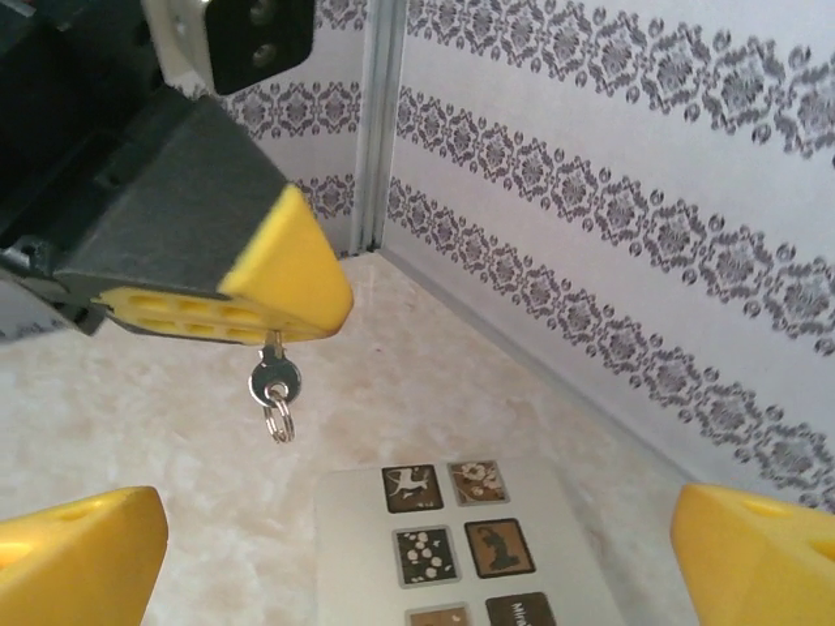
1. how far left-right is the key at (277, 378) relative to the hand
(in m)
0.040 meters left
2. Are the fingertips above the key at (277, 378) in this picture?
no
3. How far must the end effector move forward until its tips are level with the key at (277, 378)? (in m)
roughly 0.053 meters
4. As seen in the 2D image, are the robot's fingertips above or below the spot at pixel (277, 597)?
above
